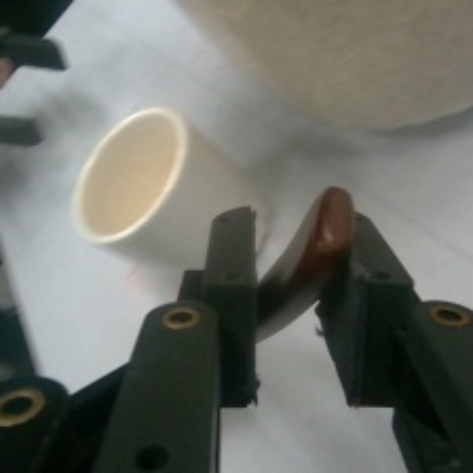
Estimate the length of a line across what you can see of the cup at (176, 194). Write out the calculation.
Physical size ≈ 5.6 cm
Edge pixels: (124, 254), (216, 150)
Size in pixels = √((216 − 124)² + (254 − 150)²) = 139 px
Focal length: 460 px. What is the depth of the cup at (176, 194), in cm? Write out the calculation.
Distance from the camera = focal length × physical size / size in pixels = 460 × 5.6 / 139 = 18.5 cm
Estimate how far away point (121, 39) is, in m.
0.398
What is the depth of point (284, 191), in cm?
22.8
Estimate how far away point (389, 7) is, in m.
0.127
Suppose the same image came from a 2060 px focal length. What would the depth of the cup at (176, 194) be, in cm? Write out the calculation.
Distance from the camera = focal length × physical size / size in pixels = 2060 × 5.6 / 139 = 83.0 cm
